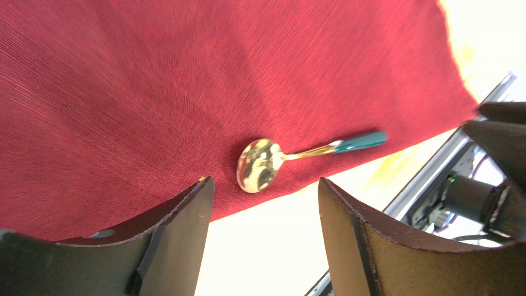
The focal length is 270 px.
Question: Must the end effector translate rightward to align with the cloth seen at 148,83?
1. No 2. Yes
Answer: 1

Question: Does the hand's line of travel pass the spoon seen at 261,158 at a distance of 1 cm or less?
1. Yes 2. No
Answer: 2

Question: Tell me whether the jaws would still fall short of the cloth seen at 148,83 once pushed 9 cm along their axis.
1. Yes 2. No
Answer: 2

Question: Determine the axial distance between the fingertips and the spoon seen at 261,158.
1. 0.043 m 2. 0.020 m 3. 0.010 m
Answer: 1

